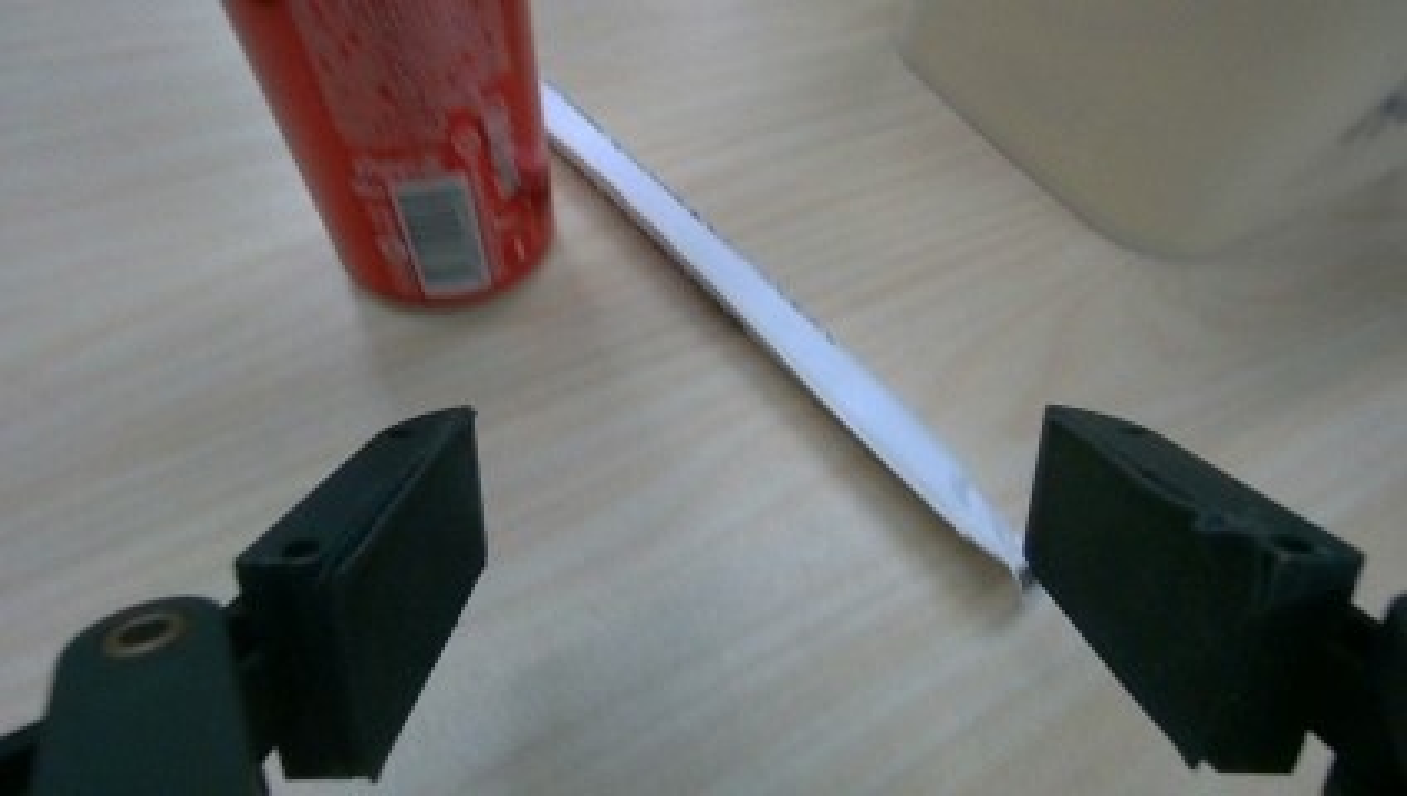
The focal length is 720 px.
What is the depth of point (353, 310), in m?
0.182
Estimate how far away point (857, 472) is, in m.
0.167
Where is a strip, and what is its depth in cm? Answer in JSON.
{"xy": [837, 379], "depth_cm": 17.2}
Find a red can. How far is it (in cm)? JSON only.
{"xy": [396, 81], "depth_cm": 13.1}
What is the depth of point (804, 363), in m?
0.175
